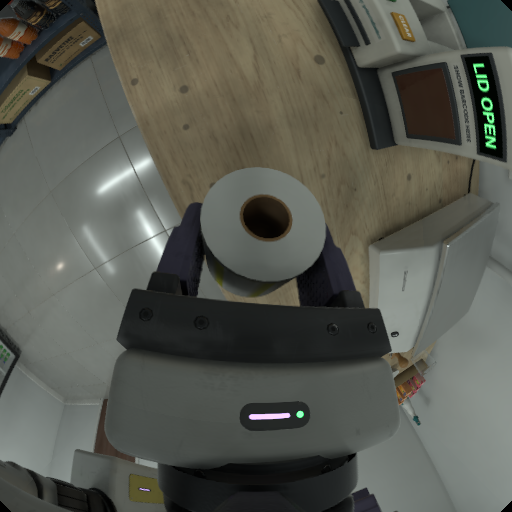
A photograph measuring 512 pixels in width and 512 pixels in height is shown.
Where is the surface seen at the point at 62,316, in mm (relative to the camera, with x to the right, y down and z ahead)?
(-1674, 523, 1257)

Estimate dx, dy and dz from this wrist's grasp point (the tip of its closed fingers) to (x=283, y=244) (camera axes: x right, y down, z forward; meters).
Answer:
(0.013, 0.008, -0.037)

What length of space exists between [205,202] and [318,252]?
0.057 meters

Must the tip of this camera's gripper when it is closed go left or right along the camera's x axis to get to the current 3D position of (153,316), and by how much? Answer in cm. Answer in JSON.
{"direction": "left", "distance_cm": 3.1}

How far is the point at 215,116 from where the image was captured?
192 millimetres

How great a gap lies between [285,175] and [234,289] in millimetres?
68

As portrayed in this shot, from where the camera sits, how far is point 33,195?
2.649ft

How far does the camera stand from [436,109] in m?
0.120

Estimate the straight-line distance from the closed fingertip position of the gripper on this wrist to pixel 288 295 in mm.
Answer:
214

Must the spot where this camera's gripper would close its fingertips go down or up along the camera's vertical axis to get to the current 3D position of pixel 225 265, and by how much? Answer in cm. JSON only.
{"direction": "down", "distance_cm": 1.7}

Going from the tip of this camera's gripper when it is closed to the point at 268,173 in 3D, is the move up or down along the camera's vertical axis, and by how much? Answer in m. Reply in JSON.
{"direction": "up", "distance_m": 0.030}

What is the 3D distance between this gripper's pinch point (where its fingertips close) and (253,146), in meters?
0.138

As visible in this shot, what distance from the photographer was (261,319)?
65 millimetres

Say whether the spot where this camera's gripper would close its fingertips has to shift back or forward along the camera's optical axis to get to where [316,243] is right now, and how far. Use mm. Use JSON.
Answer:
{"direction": "back", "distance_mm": 34}

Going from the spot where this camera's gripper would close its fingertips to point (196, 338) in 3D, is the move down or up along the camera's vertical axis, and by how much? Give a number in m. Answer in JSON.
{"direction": "down", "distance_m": 0.037}

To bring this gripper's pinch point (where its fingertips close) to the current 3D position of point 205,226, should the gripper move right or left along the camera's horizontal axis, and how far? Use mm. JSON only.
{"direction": "left", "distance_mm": 21}

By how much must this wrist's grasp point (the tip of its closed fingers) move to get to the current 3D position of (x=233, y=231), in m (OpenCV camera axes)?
(-0.009, 0.002, -0.039)

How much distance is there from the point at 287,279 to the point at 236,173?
0.189ft

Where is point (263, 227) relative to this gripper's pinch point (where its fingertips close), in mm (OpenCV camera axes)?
(5, -4, -1)

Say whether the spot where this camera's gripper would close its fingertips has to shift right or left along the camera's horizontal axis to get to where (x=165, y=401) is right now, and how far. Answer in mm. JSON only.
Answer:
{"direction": "left", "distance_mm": 23}
